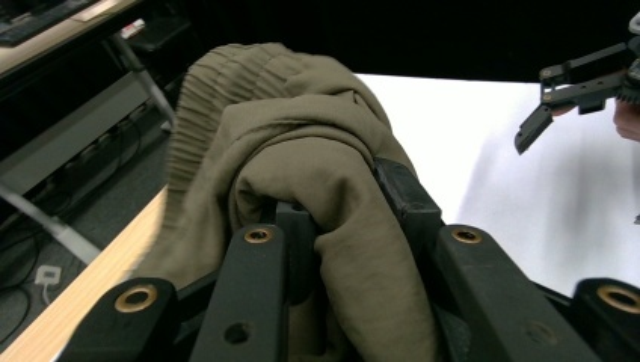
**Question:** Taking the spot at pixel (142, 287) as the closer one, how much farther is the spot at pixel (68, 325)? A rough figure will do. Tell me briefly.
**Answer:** Roughly 13 inches.

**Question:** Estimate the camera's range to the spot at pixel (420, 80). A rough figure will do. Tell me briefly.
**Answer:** Looks like 21 inches.

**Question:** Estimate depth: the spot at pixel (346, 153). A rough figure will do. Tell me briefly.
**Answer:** Somewhere near 4 inches.

